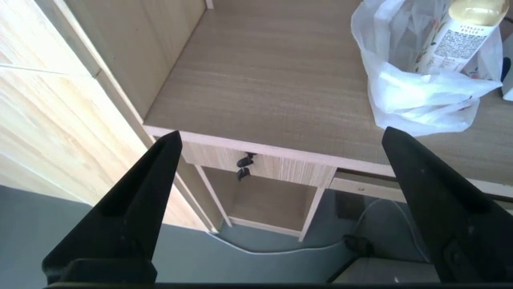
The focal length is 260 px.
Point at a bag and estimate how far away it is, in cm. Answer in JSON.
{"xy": [426, 104], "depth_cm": 33.9}
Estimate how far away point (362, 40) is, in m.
0.45
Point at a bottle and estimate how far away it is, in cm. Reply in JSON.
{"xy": [470, 18], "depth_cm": 32.5}
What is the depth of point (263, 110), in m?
0.42
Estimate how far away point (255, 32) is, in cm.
51.4
